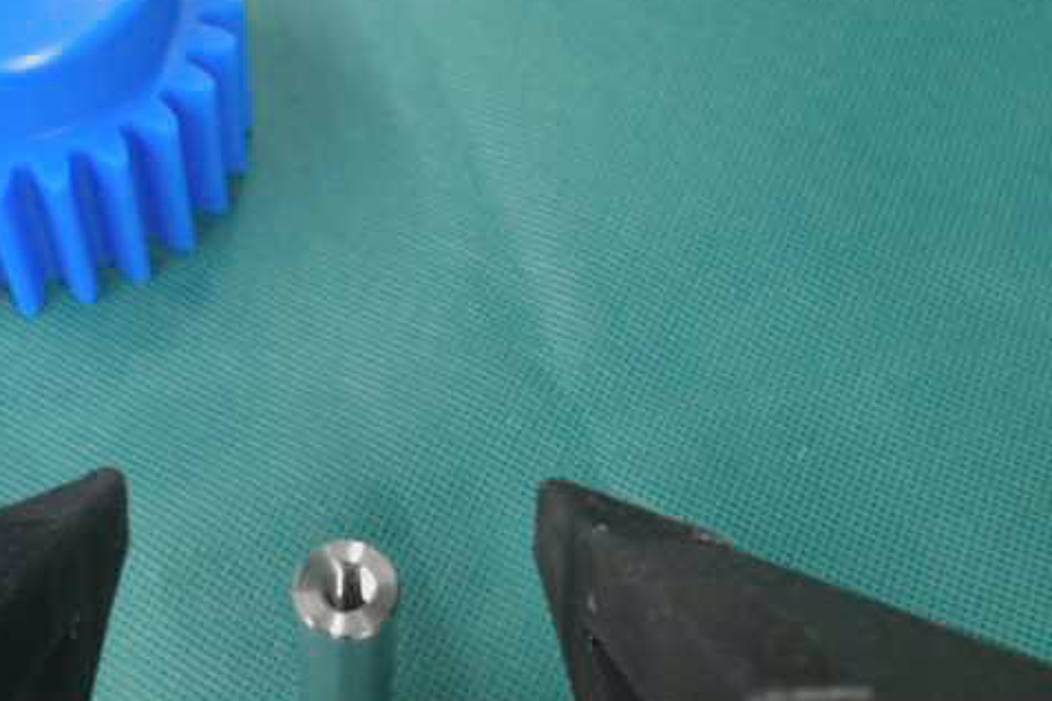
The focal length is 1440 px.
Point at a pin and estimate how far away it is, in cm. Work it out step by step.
Pixel: (348, 655)
Opposite edges: (306, 658), (394, 658)
Apparent span = 394 - 306 = 88 px
Actual span ≈ 1.0 cm
Depth = focal length · actual span / apparent span = 1440 · 1.0 / 88 = 16.4 cm
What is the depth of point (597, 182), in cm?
24.9
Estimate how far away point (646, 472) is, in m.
0.220
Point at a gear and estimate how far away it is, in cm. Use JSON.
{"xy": [3, 105], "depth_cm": 20.7}
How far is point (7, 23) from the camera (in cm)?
20.7
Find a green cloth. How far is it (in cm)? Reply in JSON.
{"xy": [745, 246], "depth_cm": 24.1}
